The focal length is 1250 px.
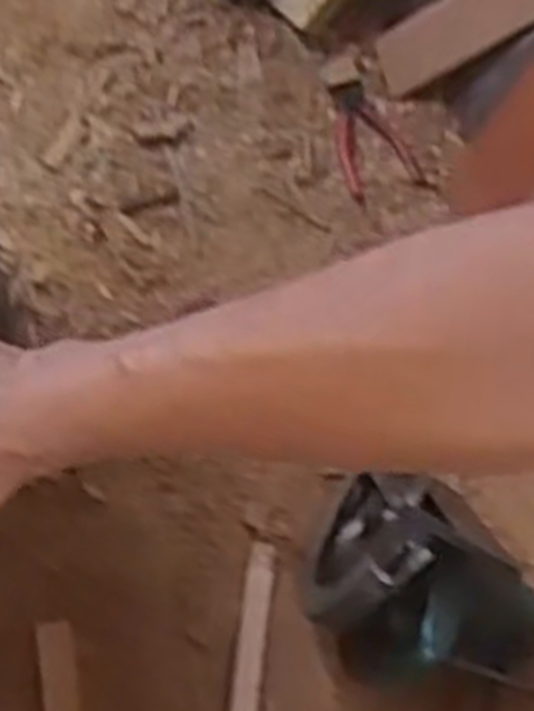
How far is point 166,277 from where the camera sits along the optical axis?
1.300m

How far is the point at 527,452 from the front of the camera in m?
0.381

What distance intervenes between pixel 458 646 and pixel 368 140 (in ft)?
2.019

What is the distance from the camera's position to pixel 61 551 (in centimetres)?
115.2

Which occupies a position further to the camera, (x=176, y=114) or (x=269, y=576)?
(x=176, y=114)

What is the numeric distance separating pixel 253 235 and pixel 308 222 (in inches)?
2.50

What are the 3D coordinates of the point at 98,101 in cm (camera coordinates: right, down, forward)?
(-18.4, -27.5, 136.6)

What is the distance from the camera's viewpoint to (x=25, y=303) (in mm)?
1237

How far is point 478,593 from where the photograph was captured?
109.3 cm

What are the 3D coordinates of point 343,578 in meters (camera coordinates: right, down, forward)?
(0.066, 0.192, 1.073)

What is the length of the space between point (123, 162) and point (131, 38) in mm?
144

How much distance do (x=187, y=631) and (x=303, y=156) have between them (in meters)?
0.553

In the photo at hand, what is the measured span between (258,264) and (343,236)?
10.3cm

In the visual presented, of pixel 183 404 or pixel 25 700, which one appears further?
pixel 25 700

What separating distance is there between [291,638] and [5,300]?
1.411 feet

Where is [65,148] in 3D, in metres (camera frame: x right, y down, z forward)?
(-0.217, -0.222, 1.344)

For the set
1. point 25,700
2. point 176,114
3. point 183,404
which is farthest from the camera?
point 176,114

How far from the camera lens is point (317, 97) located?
4.693ft

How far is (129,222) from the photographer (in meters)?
1.326

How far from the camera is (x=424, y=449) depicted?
1.308 ft

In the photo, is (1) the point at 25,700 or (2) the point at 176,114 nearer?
(1) the point at 25,700

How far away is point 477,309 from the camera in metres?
0.362

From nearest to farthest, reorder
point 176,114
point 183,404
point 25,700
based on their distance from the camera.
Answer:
point 183,404
point 25,700
point 176,114
